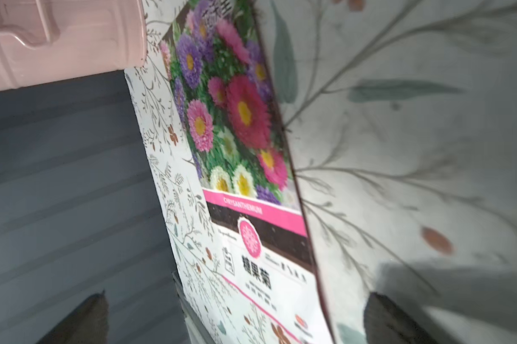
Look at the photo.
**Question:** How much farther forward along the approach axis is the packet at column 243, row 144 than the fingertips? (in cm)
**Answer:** 6.9cm in the pointing direction.

